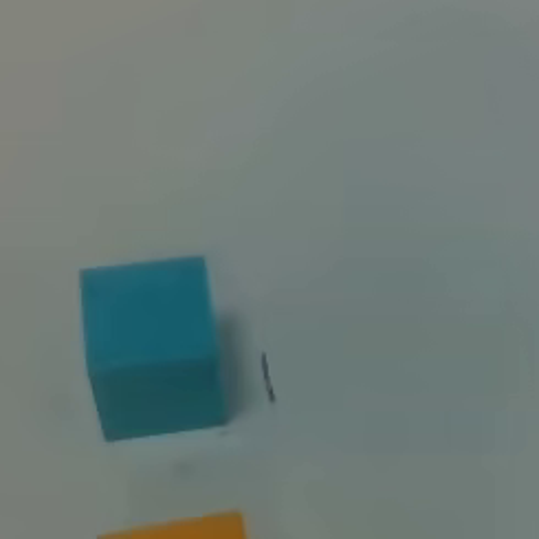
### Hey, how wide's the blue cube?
roughly 0.040 metres

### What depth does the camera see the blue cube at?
Looks like 0.409 metres.

